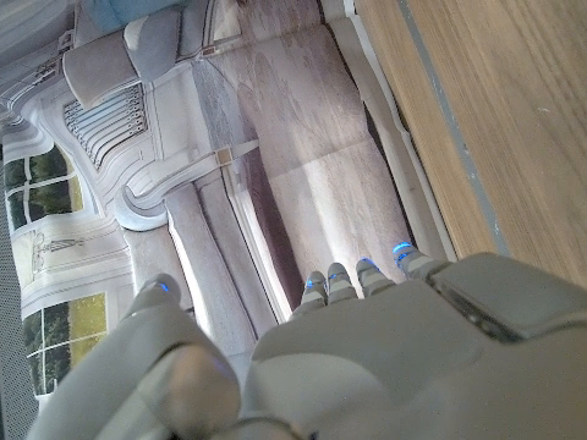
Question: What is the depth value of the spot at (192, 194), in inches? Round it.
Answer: 18

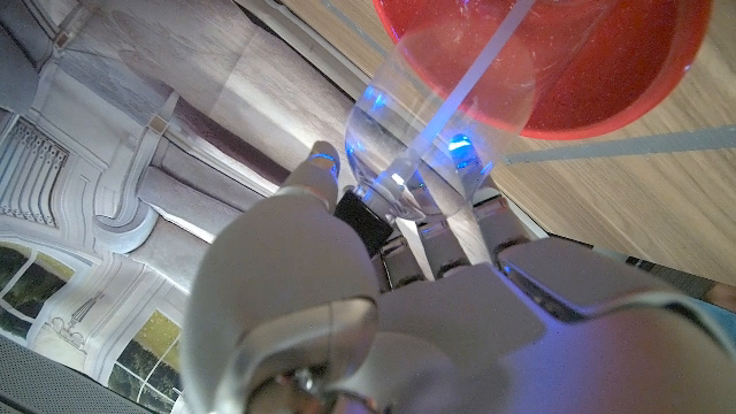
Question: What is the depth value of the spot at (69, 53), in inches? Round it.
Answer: 16

